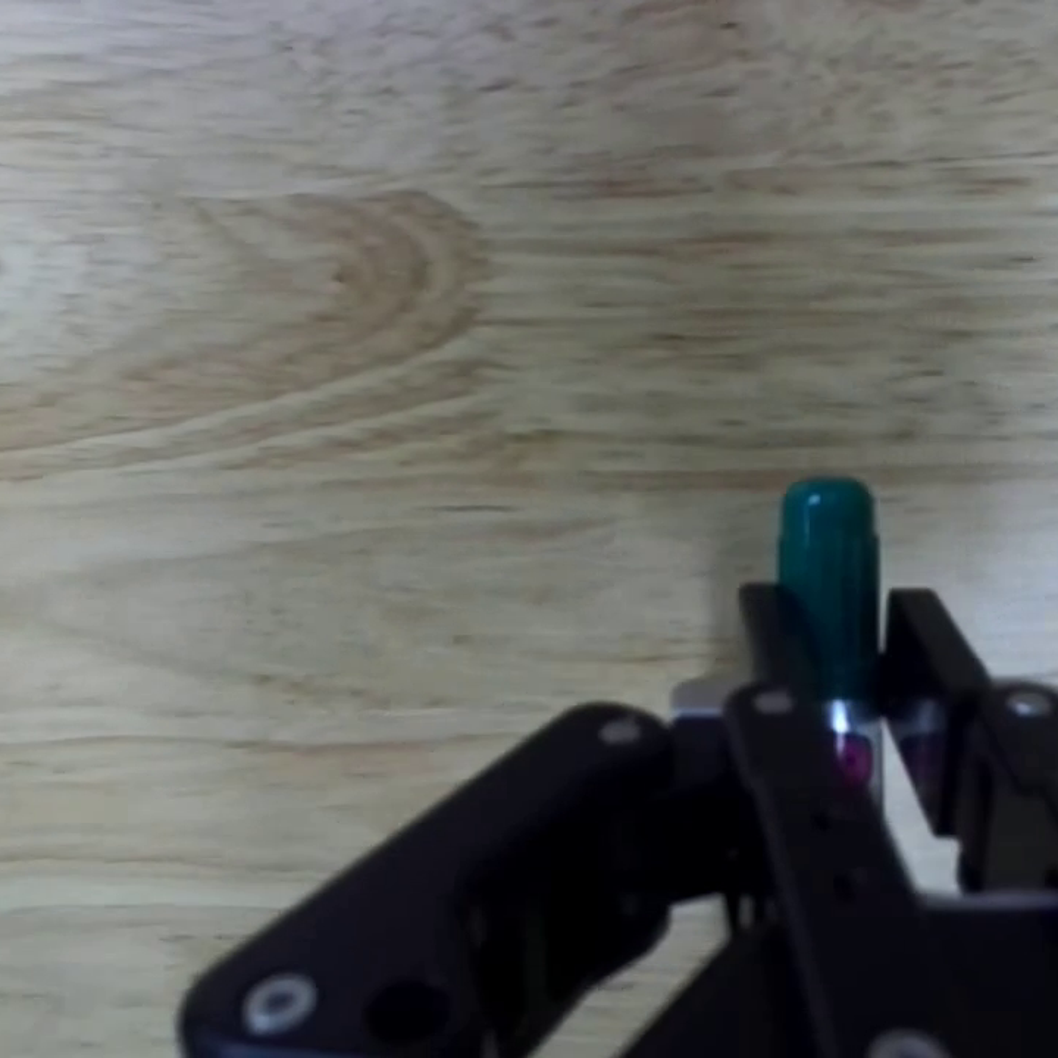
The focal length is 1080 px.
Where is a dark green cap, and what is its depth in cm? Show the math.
Location: (830, 545)
Endpoints: (828, 478), (828, 698)
Apparent size = 698 − 478 = 220 px
Real size ≈ 3.5 cm
Distance from the camera = focal length × real size / apparent size = 1080 × 3.5 / 220 = 17.2 cm
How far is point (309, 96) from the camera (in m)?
0.197
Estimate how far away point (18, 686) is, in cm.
22.4
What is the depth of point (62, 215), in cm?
20.4
